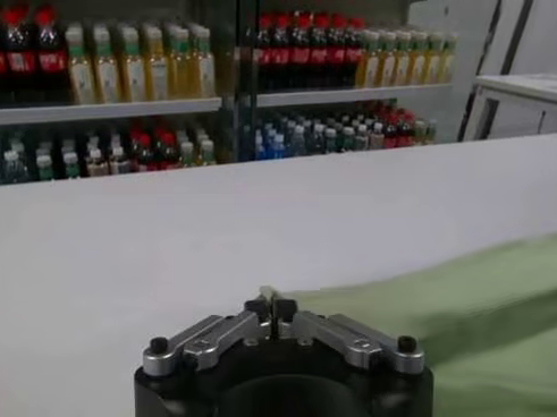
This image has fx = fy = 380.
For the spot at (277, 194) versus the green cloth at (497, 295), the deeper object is the spot at (277, 194).
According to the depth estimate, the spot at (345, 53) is 1.343m from the camera.
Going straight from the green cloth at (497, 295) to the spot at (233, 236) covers 0.243m.
